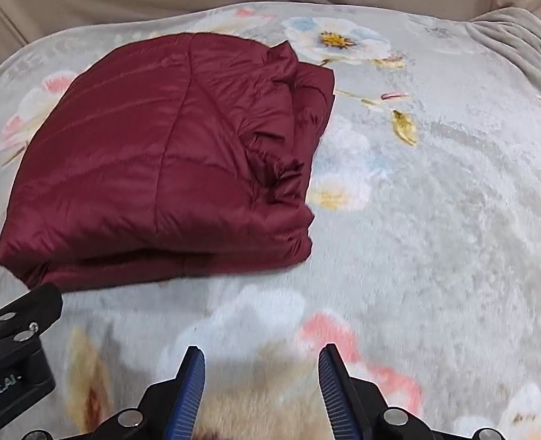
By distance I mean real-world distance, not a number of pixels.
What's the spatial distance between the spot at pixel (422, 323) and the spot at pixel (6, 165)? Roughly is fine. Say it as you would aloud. five hundred forty-six millimetres
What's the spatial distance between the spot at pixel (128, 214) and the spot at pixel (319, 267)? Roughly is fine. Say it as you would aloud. one hundred forty millimetres
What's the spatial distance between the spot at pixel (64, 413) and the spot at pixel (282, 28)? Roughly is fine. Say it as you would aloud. five hundred seventy-nine millimetres
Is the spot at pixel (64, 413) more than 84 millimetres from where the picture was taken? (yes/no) yes
